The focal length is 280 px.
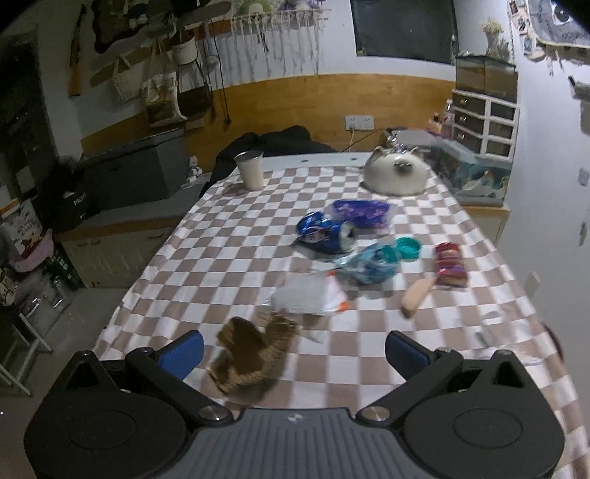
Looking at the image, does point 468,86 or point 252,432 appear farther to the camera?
point 468,86

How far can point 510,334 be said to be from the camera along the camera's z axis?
0.957 feet

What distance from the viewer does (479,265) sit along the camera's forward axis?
16.24 inches

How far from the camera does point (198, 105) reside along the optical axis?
53.33 inches

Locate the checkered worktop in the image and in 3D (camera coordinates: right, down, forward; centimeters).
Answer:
[221,258], at (-13.8, -2.0, 51.2)

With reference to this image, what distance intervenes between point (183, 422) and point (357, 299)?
0.36 metres

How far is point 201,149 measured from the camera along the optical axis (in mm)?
1571

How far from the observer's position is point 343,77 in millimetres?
1254

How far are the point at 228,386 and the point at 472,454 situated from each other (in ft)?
0.98

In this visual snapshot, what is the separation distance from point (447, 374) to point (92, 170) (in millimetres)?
1920

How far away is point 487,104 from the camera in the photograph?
775mm

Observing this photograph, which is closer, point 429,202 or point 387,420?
point 387,420

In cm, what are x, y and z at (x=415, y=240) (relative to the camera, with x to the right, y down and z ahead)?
(22.0, -5.3, 46.6)

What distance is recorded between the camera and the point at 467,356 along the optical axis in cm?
28.6

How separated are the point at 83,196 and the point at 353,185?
1710 mm

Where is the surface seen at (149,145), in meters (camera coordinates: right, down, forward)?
(-0.774, -0.663, 1.219)

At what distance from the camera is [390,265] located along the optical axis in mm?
376

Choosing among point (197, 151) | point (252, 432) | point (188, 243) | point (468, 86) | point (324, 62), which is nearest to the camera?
point (252, 432)
